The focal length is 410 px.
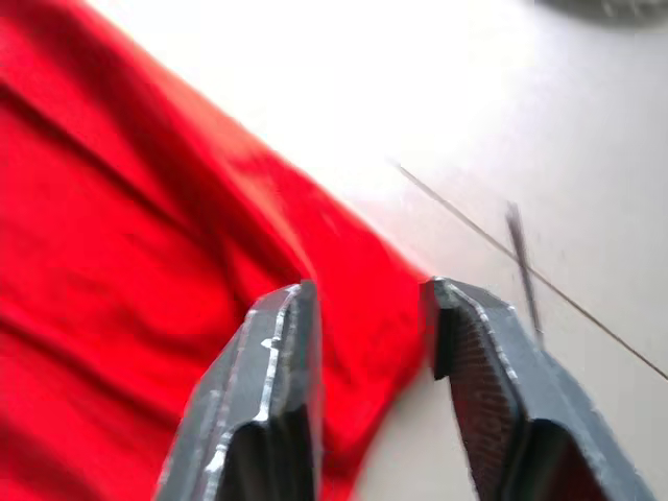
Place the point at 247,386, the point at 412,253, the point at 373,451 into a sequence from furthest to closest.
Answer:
1. the point at 412,253
2. the point at 373,451
3. the point at 247,386

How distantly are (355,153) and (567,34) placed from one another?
0.176 metres

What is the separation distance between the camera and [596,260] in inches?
8.06

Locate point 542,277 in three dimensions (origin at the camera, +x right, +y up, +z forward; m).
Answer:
(0.101, -0.014, 0.198)

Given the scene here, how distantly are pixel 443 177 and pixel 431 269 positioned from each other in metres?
0.050

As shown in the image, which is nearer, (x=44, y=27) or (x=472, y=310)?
(x=472, y=310)

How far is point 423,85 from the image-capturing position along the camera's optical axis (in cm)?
22.3

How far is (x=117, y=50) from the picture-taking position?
18.1 cm

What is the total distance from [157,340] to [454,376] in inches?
4.69

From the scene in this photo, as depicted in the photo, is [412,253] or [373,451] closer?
[373,451]

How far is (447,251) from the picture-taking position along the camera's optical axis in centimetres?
19.4

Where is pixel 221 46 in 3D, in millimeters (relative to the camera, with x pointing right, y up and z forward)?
(-57, 103, 207)

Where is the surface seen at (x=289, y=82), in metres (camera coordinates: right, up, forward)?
(-0.023, 0.084, 0.207)

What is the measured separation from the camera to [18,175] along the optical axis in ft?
0.559

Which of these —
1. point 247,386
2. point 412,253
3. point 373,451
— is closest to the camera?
point 247,386

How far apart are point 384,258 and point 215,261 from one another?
7.3 centimetres

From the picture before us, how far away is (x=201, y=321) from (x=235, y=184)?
0.058 meters

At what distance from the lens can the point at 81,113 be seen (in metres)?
0.180

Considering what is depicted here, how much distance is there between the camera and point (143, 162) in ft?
0.586

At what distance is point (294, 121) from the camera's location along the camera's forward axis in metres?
0.201

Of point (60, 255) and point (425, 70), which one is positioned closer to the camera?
point (60, 255)

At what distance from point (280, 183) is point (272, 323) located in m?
0.122

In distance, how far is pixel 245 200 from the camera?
0.565 feet
